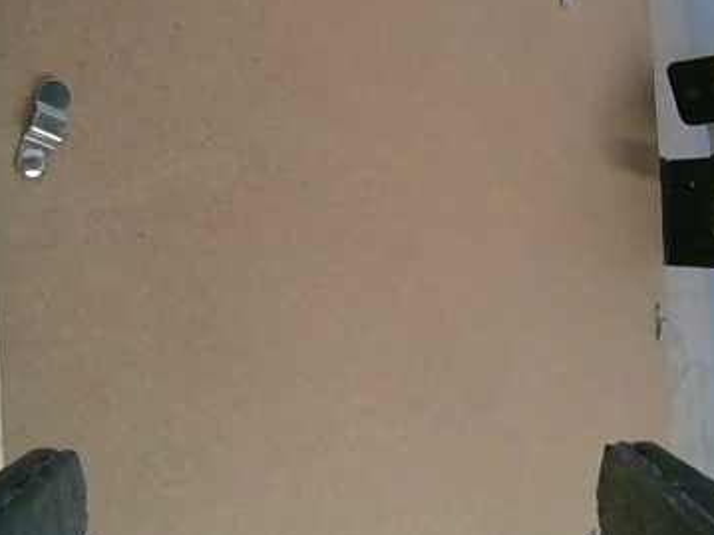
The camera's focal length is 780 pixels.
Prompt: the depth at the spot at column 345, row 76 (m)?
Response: I'd estimate 0.262 m.

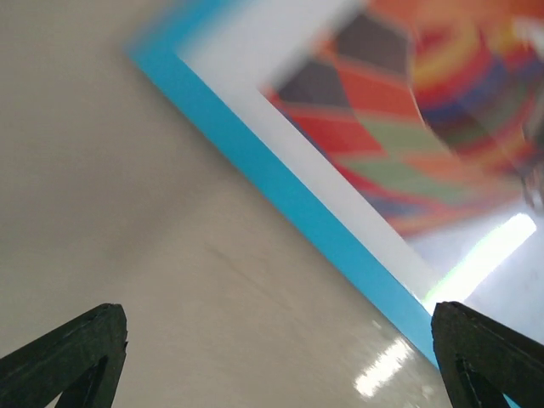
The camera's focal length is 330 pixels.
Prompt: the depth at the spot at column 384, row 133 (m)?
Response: I'd estimate 0.202 m.

